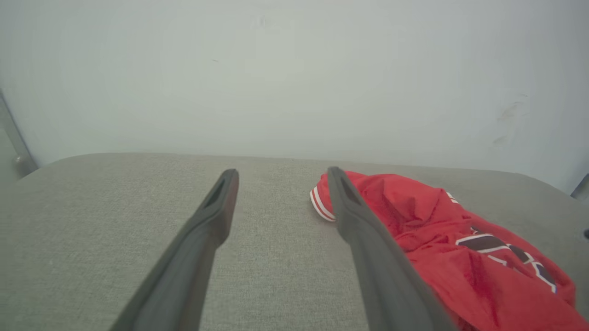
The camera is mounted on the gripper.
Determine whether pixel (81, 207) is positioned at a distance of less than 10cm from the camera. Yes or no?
no
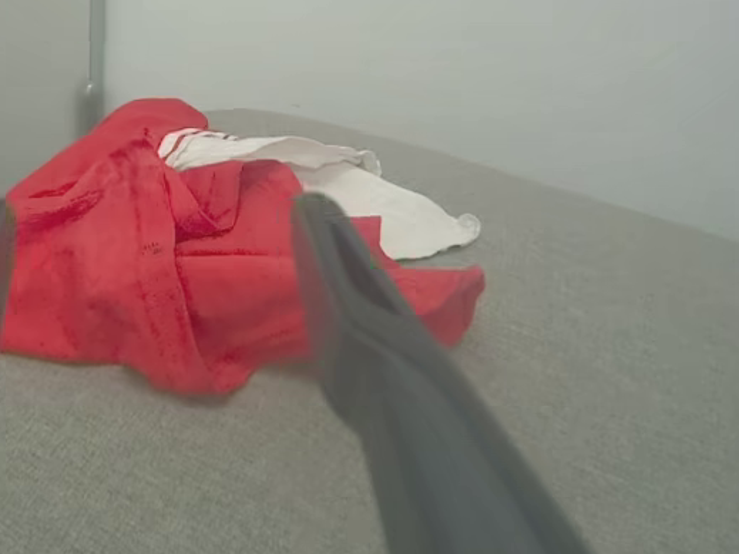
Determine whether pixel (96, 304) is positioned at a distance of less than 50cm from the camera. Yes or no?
yes
